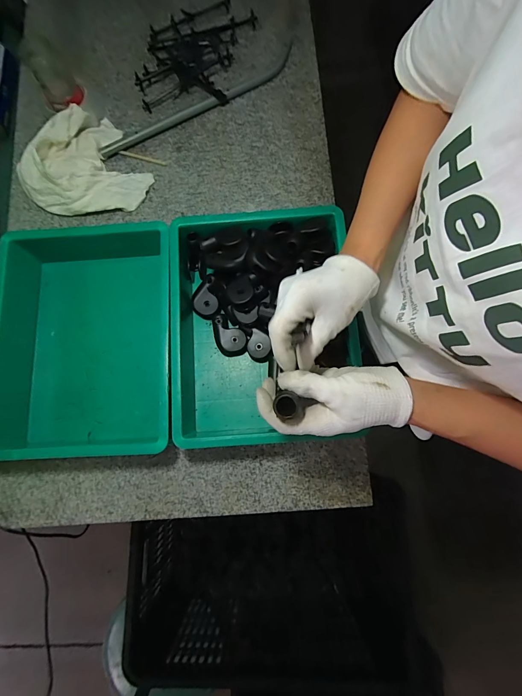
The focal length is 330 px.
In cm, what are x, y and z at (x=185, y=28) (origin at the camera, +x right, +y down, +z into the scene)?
(-14.4, -60.9, 63.0)

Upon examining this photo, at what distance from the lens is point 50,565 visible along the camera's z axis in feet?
3.449

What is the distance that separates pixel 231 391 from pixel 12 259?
400 millimetres

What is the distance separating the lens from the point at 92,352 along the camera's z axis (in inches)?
21.42

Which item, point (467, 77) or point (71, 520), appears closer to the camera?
point (467, 77)

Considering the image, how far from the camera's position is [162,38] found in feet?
2.060

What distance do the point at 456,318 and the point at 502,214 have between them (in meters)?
0.075

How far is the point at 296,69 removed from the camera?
0.633 metres

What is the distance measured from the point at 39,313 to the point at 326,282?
507 millimetres

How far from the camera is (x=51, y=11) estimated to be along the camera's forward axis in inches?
26.93

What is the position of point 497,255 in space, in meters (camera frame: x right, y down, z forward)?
(0.153, -0.060, 0.214)

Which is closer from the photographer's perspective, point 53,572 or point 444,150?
point 444,150

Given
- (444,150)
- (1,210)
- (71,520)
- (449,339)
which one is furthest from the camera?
(1,210)

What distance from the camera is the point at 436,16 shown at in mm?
265

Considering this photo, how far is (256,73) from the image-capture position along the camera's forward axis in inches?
24.50

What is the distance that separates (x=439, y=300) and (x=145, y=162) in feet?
1.898

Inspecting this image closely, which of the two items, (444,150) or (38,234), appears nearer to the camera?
(444,150)

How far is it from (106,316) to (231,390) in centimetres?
24.5

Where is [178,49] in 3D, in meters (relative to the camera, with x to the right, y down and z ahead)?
(-0.156, -0.565, 0.626)

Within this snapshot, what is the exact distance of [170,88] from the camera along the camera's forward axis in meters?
0.628

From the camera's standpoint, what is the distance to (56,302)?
55.9 centimetres

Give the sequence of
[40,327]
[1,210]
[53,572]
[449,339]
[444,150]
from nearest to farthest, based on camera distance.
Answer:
[444,150], [449,339], [40,327], [1,210], [53,572]

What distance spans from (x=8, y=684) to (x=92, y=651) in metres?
0.228
